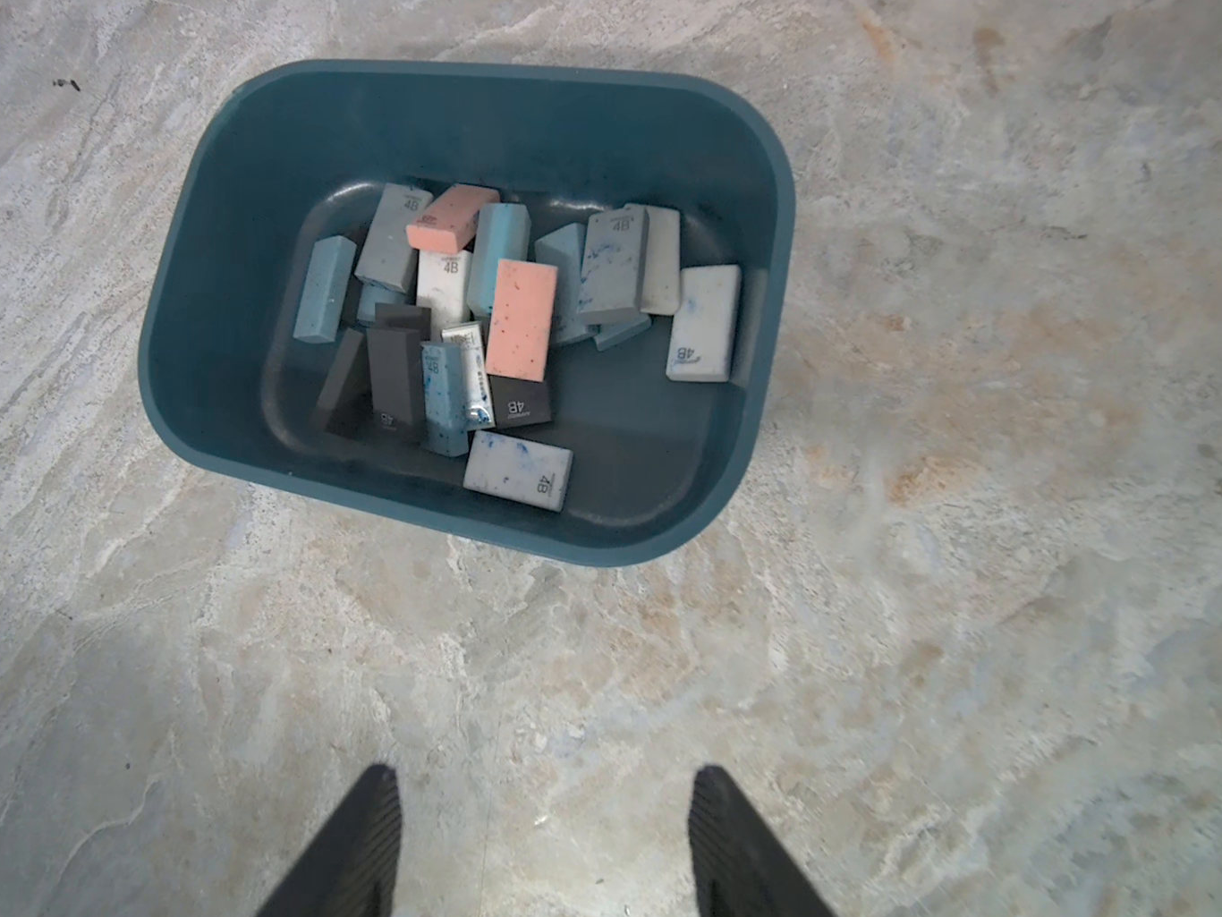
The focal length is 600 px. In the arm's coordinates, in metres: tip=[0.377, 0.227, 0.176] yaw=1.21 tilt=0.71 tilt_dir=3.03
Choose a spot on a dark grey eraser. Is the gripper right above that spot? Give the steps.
Dark grey eraser: at (394, 343)
Spot straight below the gripper: (636, 679)
Offset right in the picture ≈ -0.093 m
Offset up in the picture ≈ 0.127 m
Picture right, in the arm's axes = (cos(yaw), sin(yaw)) = (cos(1.21), sin(1.21)) = (0.353, 0.936)
Picture up, in the arm's axes = (-sin(yaw), cos(yaw)) = (-0.936, 0.353)
Move = offset right * picture right + offset up * picture up = -0.093 * (0.353, 0.936) + 0.127 * (-0.936, 0.353) = (-0.152, -0.042) m
Target = tip + move = (0.377, 0.227) + (-0.152, -0.042) = (0.225, 0.185) m
Length of the move = sqrt((-0.152)^2 + (-0.042)^2) = 0.158 m
Lined up (within 0.02 m)? 0.158 >= 0.02, so no
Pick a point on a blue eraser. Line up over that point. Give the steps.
Blue eraser: at (334, 253)
Spot straight below the gripper: (636, 679)
Offset right in the picture ≈ -0.127 m
Offset up in the picture ≈ 0.172 m
Picture right, in the arm's axes = (cos(yaw), sin(yaw)) = (cos(1.21), sin(1.21)) = (0.353, 0.936)
Picture up, in the arm's axes = (-sin(yaw), cos(yaw)) = (-0.936, 0.353)
Move = offset right * picture right + offset up * picture up = -0.127 * (0.353, 0.936) + 0.172 * (-0.936, 0.353) = (-0.206, -0.058) m
Target = tip + move = (0.377, 0.227) + (-0.206, -0.058) = (0.171, 0.169) m
Length of the move = sqrt((-0.206)^2 + (-0.058)^2) = 0.214 m
Already lined up (within 0.02 m)? 0.214 >= 0.02, so no
